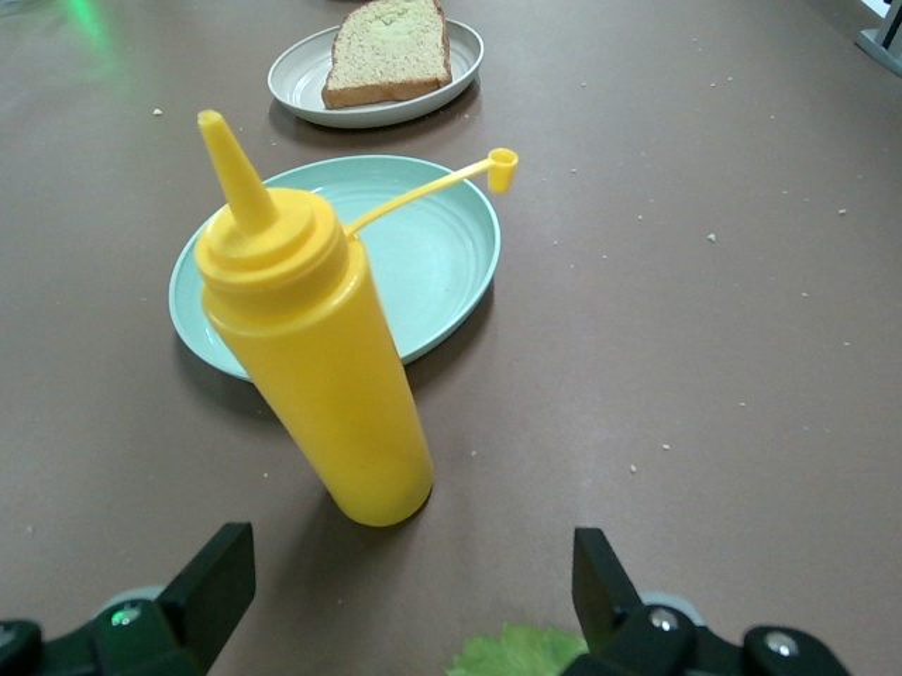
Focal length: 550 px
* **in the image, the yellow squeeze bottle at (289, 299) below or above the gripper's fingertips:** above
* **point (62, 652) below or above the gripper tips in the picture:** below
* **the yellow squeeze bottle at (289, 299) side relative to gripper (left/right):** left
